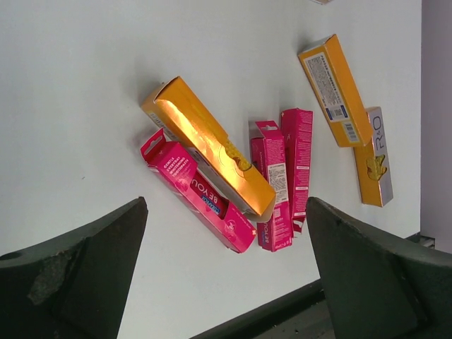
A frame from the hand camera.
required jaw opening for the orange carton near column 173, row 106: 47 millimetres
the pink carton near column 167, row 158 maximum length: 176 millimetres
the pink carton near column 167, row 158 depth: 284 millimetres
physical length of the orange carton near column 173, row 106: 200 millimetres
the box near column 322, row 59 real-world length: 188 millimetres
